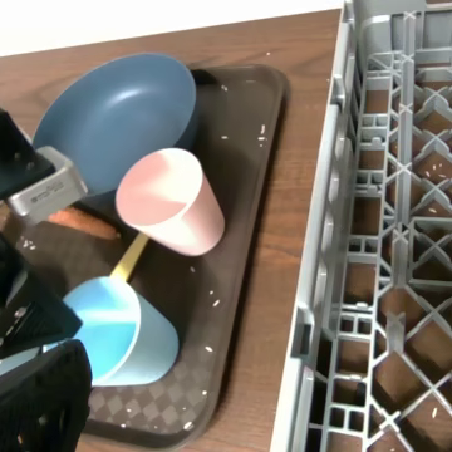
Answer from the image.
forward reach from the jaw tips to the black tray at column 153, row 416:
16.3 centimeters
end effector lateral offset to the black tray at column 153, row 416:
10.6 centimeters left
